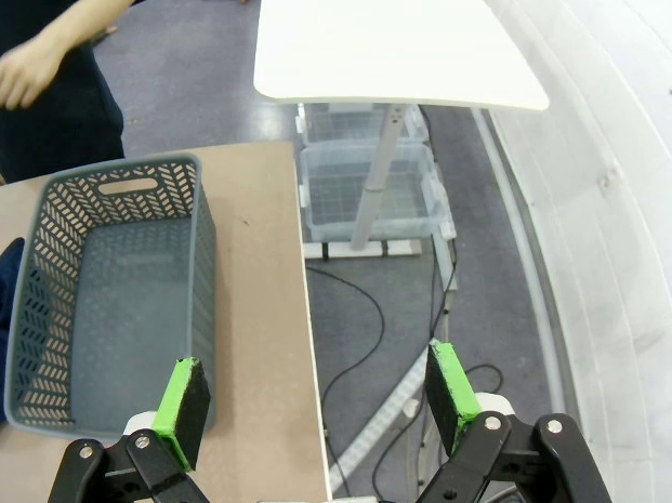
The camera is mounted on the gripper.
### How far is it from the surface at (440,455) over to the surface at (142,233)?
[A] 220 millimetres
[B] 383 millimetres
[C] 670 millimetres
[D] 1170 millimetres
D

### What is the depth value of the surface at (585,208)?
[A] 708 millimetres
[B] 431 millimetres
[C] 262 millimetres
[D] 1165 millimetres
D

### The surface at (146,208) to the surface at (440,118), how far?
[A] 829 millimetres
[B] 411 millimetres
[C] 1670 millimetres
C

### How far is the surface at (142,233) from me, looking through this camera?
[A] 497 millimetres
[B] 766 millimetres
A

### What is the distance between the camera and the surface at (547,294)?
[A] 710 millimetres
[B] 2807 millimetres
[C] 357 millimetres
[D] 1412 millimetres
D

